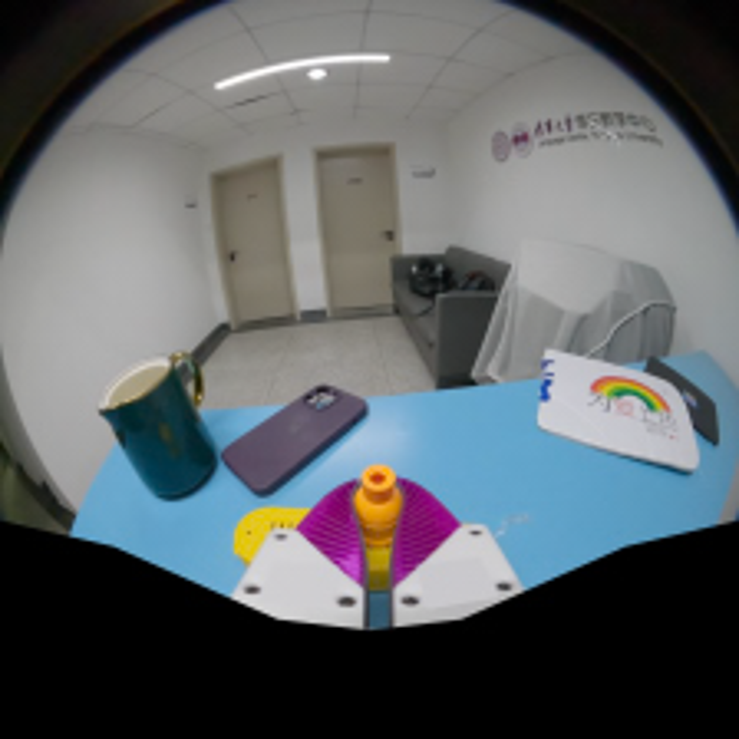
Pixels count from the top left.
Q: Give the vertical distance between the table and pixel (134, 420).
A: 10.0 cm
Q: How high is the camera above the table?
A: 20.4 cm
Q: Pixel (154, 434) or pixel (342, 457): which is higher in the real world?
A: pixel (154, 434)
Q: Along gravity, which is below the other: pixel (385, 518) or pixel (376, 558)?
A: pixel (376, 558)
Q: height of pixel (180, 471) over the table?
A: 3.6 cm
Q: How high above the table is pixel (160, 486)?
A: 2.8 cm
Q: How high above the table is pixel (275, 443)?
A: 1.5 cm
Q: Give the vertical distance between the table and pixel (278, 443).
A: 1.5 cm
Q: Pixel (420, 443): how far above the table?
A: 0.0 cm
